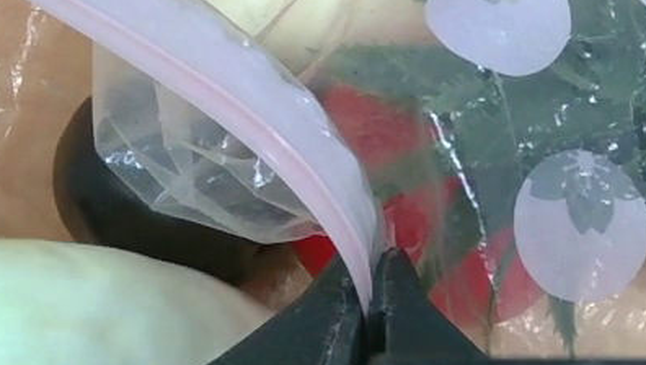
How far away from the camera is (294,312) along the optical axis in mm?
106

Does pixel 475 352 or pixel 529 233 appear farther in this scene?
pixel 529 233

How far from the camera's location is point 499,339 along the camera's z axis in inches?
5.53

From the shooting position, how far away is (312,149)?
4.77 inches

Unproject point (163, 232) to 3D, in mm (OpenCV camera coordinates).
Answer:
(-40, 13, 185)

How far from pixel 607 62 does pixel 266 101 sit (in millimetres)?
72

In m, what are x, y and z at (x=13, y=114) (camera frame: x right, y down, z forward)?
(-0.096, -0.021, 0.232)

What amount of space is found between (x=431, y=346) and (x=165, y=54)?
0.219ft

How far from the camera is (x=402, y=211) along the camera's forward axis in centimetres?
14.7

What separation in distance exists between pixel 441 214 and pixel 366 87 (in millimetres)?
31

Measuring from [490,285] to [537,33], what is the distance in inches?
2.13

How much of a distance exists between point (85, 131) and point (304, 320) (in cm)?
11.4

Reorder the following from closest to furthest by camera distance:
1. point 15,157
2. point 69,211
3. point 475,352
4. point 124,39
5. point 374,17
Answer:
1. point 475,352
2. point 124,39
3. point 374,17
4. point 69,211
5. point 15,157

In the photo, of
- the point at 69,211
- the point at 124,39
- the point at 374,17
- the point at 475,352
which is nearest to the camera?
the point at 475,352

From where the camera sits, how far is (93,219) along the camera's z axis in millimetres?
190

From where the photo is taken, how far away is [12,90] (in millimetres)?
232

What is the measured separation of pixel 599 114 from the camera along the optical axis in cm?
13.8

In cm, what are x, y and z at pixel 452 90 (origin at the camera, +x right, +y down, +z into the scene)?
(2.7, -1.9, 14.1)

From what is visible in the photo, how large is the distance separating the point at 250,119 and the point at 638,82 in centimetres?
8.1

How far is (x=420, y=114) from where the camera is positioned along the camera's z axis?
5.55 inches

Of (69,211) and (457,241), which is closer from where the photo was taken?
(457,241)

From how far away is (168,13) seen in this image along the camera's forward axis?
128mm

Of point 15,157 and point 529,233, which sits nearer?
point 529,233
